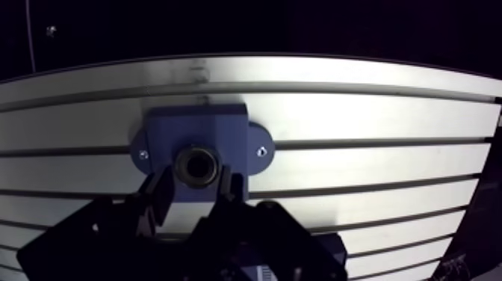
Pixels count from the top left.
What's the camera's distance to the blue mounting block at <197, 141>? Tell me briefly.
It's roughly 8.1 in from the lens.
